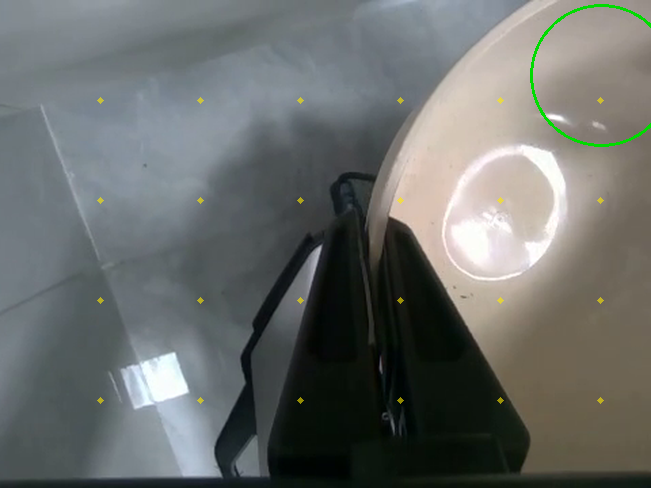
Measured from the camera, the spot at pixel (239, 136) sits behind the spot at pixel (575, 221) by 18.3 inches.
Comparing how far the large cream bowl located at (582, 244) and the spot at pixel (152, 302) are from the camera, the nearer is the large cream bowl located at (582, 244).
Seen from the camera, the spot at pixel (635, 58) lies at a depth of 5.5 inches.
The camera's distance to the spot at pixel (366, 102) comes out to 25.2 inches.
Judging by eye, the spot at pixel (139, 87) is 24.3 inches from the camera.
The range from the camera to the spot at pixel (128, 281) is 26.4 inches.
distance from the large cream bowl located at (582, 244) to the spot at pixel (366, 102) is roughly 20.1 inches
